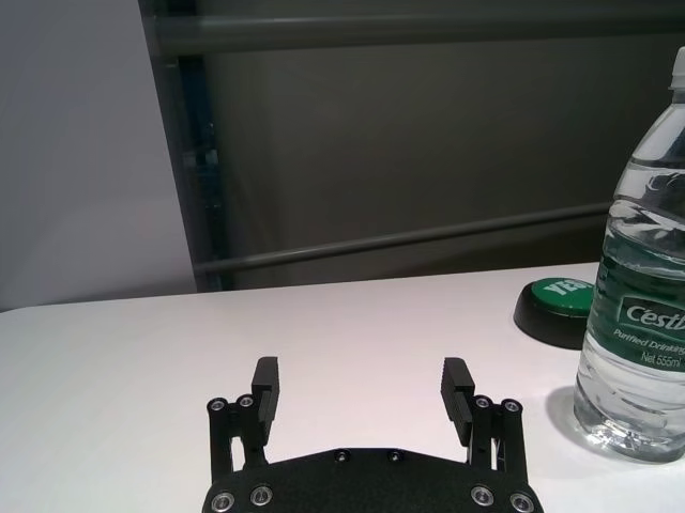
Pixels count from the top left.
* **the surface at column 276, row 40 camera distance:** 59 centimetres
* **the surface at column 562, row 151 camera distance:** 96 centimetres
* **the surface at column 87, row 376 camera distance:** 36 centimetres
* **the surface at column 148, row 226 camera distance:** 48 centimetres
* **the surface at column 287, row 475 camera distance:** 10 centimetres
